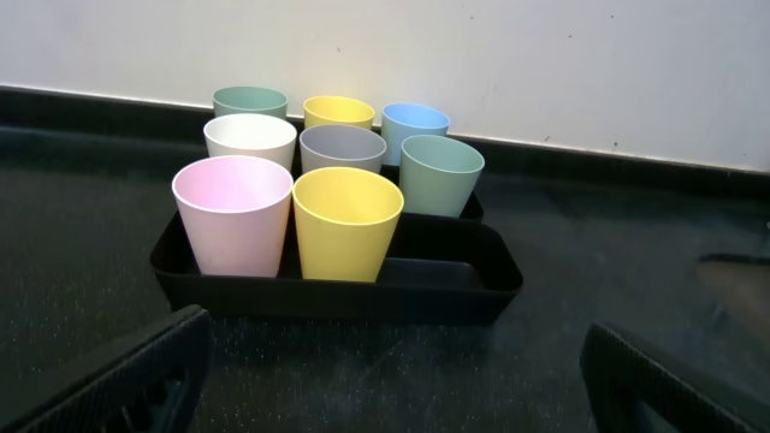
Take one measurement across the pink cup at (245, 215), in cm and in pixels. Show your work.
Physical size ≈ 6.6 cm
Edges: (178, 213), (287, 217)
Size in pixels = √((287 - 178)² + (217 - 213)²) = 109 px
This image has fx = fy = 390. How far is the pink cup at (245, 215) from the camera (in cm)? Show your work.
Depth = focal length × physical size / size in pixels = 390 × 6.6 / 109 = 23.6 cm
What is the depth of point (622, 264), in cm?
38.9
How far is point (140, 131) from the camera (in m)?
0.462
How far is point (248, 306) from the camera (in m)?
0.266
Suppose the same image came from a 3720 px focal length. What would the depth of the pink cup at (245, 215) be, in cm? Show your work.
Depth = focal length × physical size / size in pixels = 3720 × 6.6 / 109 = 225.2 cm
